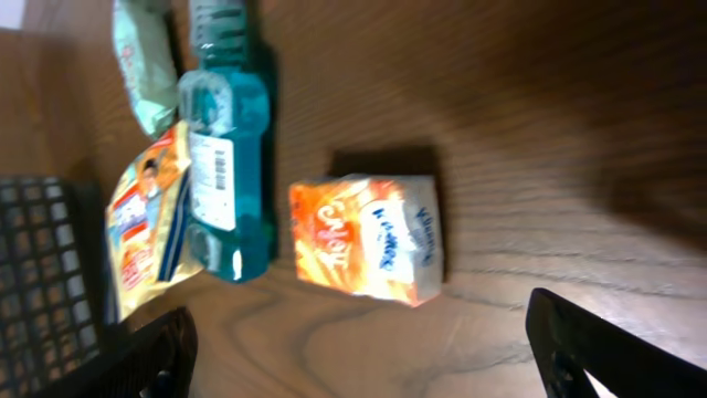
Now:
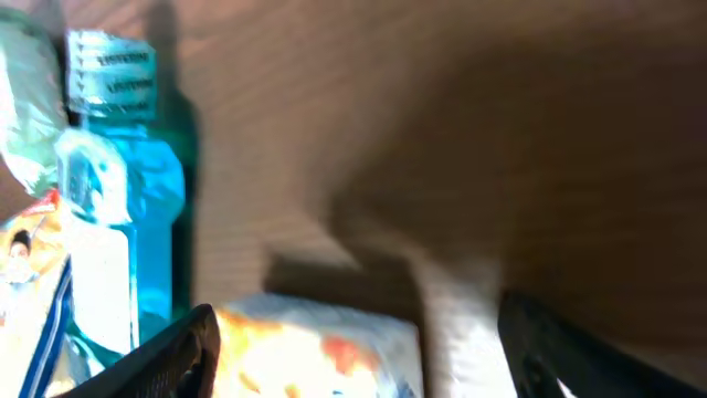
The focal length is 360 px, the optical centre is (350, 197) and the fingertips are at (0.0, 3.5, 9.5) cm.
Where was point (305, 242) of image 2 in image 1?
[358, 137]
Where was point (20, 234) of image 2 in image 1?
[150, 161]
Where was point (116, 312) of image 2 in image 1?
[225, 200]
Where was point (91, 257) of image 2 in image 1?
[207, 160]
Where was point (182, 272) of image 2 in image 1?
[267, 179]
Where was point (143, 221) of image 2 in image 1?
[243, 130]
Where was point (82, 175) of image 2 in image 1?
[201, 99]
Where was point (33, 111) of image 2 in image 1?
[156, 68]
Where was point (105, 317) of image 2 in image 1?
[217, 205]
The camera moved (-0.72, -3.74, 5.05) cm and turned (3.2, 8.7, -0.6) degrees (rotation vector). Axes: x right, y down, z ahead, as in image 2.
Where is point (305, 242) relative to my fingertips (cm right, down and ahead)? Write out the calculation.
Match in image 1: (358, 137)
Lens distortion: small
Without the rotation = (358, 137) rotated by (-3.2, -8.7, 0.6) degrees = (304, 157)
Parallax in y = 157 − 242 = -85 px
Pixels from centre = 157 − 197 = -40 px
Depth = (focal length × move down − pixels from centre × move ahead) / parallax = (360 × (-3.74) − (-40) × 5.05) / (-85) = (-1346.4 − (-202)) / (-85) = -1144.4 / (-85) = 13.5 cm
Right of the camera = (x − centre x) × depth / focal length = (305 − 350) × 13.5 / 360 = -1.7 cm
Down from the camera = (y − centre y) × depth / focal length = (242 − 197) × 13.5 / 360 = 1.7 cm
Offset = (right, down, depth) − fingertips = (-1.7, 1.7, 13.5) − (0.0, 3.5, 9.5) = (-1.7, -1.8, 4.0) cm
Would closing now pinch that exact spot? no
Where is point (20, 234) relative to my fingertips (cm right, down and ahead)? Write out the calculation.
Match in image 1: (150, 161)
Lens distortion: small
Without the rotation = (150, 161) rotated by (-3.2, -8.7, 0.6) degrees = (73, 176)
Parallax in y = 176 − 234 = -58 px
Pixels from centre = 176 − 197 = -21 px
Depth = (focal length × move down − pixels from centre × move ahead) / parallax = (360 × (-3.74) − (-21) × 5.05) / (-58) = (-1346.4 − (-106.05)) / (-58) = -1240.35 / (-58) = 21.4 cm
Right of the camera ≈ -19.9 cm
Down from the camera ≈ 2.3 cm
Offset = (right, down, depth) − fingertips = (-19.9, 2.3, 21.4) − (0.0, 3.5, 9.5) = (-19.9, -1.2, 11.9) cm
Would closing now pinch that exact spot? no
